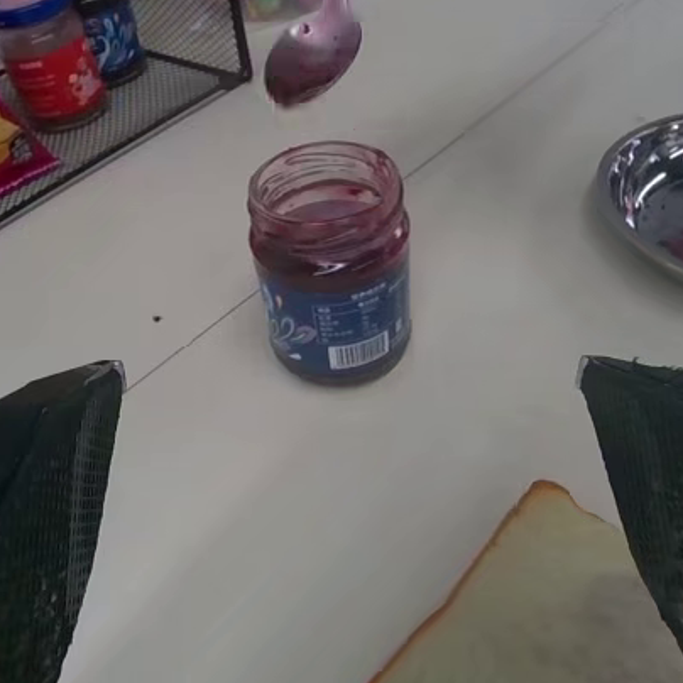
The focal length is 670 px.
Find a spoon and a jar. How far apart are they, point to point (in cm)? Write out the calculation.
Spoon: at (316, 49), depth ≈ 20.6 cm
Jar: at (327, 200), depth ≈ 22.5 cm
Difference across the image ≈ 4.3 cm
Depth difference = 22.5 − 20.6 = 1.9 cm
Total distance = √(difference across the image² + depth difference²) = √(4.3² + 1.9²) = 4.7 cm
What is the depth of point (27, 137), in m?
0.40
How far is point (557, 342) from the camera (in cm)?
26.9
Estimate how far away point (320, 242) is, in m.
0.22
